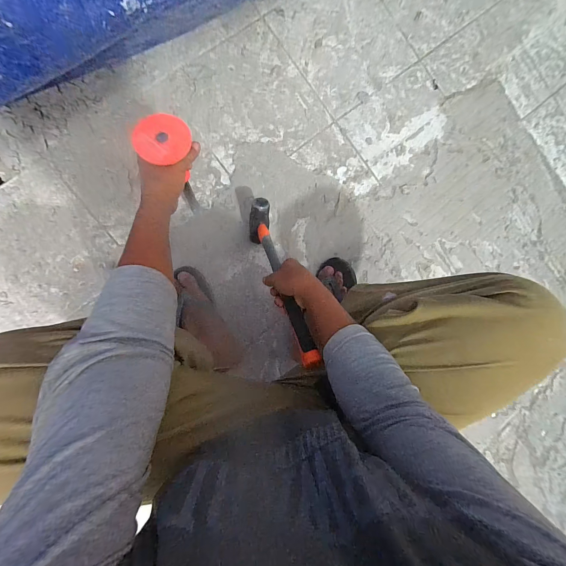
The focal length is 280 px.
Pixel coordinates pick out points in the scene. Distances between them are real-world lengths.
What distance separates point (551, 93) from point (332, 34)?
66.1 cm

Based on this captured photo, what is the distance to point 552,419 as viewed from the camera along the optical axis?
0.84m

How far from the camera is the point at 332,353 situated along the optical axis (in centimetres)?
39.8

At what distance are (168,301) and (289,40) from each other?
0.73 metres

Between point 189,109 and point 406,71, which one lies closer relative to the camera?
point 189,109

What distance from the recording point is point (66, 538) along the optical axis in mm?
159

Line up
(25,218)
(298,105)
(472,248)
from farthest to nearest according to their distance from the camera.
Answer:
(472,248)
(298,105)
(25,218)

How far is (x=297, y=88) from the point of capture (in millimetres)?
706

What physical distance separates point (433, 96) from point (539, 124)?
1.109 ft

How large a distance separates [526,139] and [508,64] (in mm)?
215

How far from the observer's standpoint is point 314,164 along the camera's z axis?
710 mm

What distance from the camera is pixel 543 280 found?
0.81 m

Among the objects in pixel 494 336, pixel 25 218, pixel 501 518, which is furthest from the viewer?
pixel 25 218

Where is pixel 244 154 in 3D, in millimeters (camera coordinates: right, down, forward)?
(-94, -309, 685)

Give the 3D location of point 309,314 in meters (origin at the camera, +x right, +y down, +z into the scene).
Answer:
(0.043, 0.052, 0.468)

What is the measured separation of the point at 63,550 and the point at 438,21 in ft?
3.86

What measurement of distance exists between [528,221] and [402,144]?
0.43 m

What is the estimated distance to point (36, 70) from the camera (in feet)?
1.30

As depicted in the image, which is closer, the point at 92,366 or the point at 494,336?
the point at 92,366

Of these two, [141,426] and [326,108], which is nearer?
[141,426]

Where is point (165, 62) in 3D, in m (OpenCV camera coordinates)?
(-0.269, -0.505, 0.650)

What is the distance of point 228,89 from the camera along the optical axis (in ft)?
2.23

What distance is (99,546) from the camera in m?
0.16
